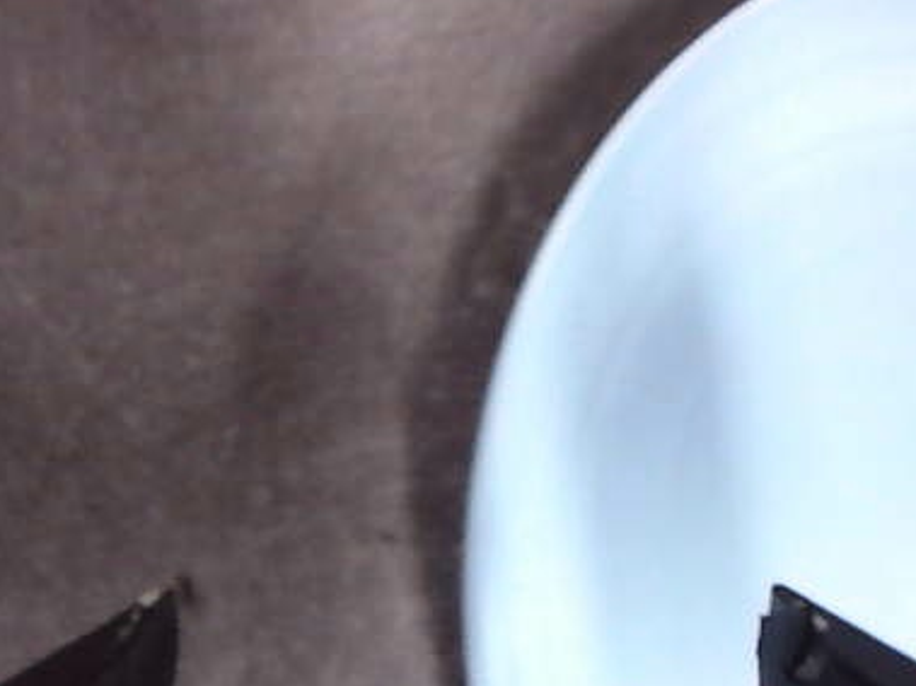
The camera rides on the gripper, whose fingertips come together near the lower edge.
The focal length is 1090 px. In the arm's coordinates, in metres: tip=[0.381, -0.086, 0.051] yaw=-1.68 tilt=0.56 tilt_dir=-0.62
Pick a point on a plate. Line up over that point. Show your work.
Plate: pixel (868, 329)
Spot straight below the gripper: (398, 638)
Error right in the image: about 0.080 m
Error up in the image: about 0.049 m
Image right, in the arm's axes = (cos(yaw), sin(yaw)) = (cos(-1.68), sin(-1.68)) = (-0.109, -0.994)
Image up, in the arm's axes = (-sin(yaw), cos(yaw)) = (0.994, -0.109)
Move = error right * image right + error up * image up = 0.080 * (-0.109, -0.994) + 0.049 * (0.994, -0.109) = (0.040, -0.085) m
Target = tip + move = (0.381, -0.086) + (0.040, -0.085) = (0.421, -0.171) m
Length of the move = sqrt(0.040^2 + (-0.085)^2) = 0.094 m
Lined up before the move (within 0.02 m)? 0.094 >= 0.02, so no
